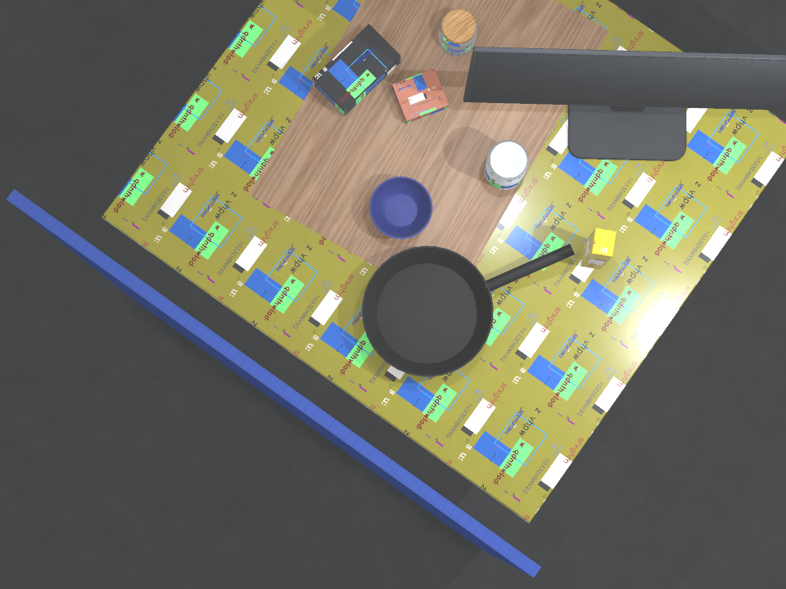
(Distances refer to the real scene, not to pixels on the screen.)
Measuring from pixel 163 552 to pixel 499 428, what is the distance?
116.6cm

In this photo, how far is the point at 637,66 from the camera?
3.026 m

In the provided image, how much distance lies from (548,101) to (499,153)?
129 millimetres

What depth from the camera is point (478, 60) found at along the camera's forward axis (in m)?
3.014

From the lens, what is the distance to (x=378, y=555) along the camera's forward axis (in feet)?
13.837

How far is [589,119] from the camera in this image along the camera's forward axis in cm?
342.0

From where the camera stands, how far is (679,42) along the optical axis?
14.280 ft

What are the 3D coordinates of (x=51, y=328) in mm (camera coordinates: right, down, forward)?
(-794, 79, 4270)

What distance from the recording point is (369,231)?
340.5 centimetres

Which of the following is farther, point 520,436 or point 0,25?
point 0,25

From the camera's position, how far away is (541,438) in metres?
3.365

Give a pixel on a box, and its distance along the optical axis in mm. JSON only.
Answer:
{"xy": [598, 249], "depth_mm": 3219}

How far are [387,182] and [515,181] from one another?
0.236 meters

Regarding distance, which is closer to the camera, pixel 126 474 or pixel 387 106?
pixel 387 106

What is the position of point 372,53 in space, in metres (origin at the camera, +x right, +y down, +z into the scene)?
(-0.037, -0.444, 3.384)

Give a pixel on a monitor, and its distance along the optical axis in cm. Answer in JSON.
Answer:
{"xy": [626, 92], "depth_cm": 322.2}

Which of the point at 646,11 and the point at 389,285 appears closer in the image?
the point at 389,285

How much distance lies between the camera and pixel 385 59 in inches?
133.17

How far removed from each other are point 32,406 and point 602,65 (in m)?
1.814
